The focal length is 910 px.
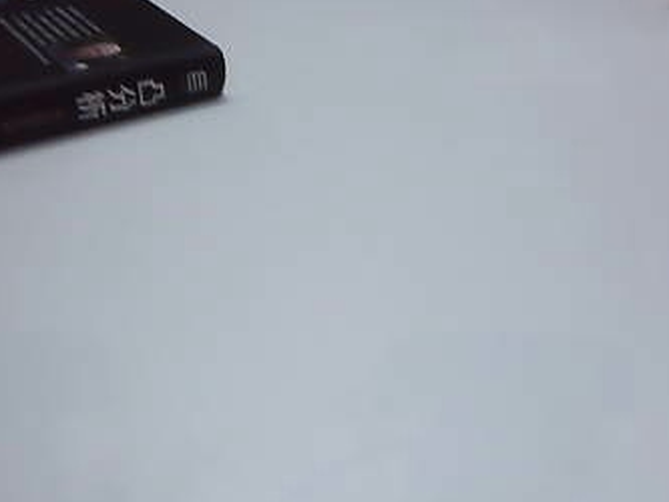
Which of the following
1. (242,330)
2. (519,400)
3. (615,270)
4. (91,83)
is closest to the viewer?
(519,400)

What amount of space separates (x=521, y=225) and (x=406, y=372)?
0.110 meters

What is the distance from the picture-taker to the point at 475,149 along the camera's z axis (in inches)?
17.59

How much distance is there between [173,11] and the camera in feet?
1.951

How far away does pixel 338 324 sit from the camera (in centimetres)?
33.1

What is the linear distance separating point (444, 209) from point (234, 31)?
0.759 ft

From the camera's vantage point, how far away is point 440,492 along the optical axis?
10.49 inches

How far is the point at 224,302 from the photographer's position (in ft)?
1.118

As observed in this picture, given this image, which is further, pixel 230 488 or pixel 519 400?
pixel 519 400

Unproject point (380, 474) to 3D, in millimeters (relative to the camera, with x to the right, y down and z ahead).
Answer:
(14, 67, 272)

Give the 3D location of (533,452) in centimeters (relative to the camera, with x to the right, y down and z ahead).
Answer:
(6.2, 6.2, 28.1)

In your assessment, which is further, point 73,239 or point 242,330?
point 73,239

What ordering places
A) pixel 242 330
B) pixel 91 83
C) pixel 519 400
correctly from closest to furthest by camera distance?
1. pixel 519 400
2. pixel 242 330
3. pixel 91 83

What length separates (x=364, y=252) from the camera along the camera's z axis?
371mm

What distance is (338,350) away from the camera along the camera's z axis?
31.9 cm

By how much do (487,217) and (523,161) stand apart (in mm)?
56

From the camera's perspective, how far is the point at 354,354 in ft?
1.040

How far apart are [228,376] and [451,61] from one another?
29.5 cm

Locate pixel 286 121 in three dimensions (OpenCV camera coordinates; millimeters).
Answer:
(-25, -66, 468)

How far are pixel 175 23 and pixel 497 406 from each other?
1.011 feet

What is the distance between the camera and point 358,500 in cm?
26.3

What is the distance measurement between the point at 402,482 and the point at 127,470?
8.2 centimetres

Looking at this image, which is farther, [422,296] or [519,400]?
[422,296]
